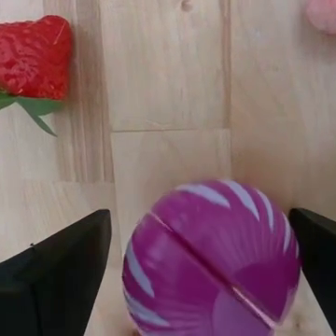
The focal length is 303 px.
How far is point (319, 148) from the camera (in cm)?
10.0
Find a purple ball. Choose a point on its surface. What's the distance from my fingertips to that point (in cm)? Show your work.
Where the fingertips would meet: at (200, 220), depth ~ 10.9 cm
Purple ball: at (213, 254), depth ~ 7.7 cm
Forward = object depth - fingertip depth = 7.7 - 10.9 = -3.2 cm
Right of the fingertips ~ 0.0 cm
Down from the fingertips ~ 0.3 cm
Distance = sqrt(forward**2 + right**2 + down**2) = sqrt((-3.2)**2 + 0.0**2 + 0.3**2) = 3.2 cm
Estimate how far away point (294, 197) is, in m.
0.106
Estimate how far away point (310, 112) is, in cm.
9.9
